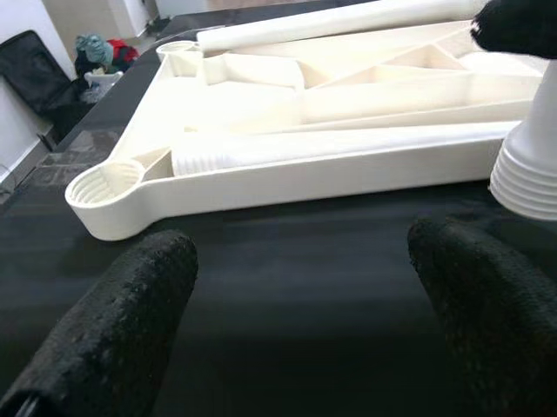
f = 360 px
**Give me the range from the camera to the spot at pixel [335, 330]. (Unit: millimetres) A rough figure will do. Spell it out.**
one hundred eighty-one millimetres

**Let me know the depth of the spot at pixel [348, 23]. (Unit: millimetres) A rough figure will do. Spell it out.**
four hundred thirty-nine millimetres

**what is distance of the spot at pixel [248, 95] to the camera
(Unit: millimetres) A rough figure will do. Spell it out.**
three hundred eighty-five millimetres

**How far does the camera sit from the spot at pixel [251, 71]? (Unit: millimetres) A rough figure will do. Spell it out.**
four hundred twenty-five millimetres

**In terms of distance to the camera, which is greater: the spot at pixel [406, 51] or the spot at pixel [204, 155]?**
the spot at pixel [406, 51]

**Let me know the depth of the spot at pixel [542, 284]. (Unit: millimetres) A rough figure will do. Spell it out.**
sixty-three millimetres

